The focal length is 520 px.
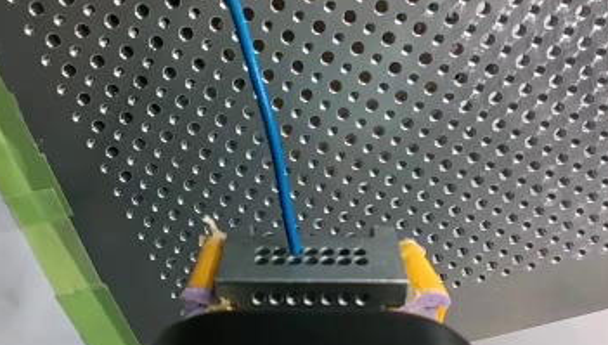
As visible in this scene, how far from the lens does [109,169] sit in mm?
369

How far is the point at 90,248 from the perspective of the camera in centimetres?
39.9

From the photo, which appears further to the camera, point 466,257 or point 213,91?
point 466,257

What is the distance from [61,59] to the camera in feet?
1.089

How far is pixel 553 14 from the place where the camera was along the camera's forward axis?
32.7 cm

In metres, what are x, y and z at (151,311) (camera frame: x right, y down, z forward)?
(-0.125, 0.114, 0.429)

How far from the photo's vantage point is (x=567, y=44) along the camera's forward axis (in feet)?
1.103

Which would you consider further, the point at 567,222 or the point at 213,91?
the point at 567,222

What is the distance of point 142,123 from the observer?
35.3 cm

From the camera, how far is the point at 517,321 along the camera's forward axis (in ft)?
1.461

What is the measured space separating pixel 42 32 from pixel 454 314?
1.221 feet

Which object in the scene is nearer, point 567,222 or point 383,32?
point 383,32

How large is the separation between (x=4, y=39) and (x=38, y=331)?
24.6 cm

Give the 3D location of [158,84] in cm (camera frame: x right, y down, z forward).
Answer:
(-9.5, -5.7, 34.1)

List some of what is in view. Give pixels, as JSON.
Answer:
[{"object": "black connector", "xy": [309, 269]}, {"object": "blue cable", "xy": [262, 103]}]

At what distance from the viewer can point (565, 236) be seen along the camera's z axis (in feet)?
1.329

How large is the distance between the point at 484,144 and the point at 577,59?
79mm

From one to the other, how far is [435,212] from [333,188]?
81 millimetres
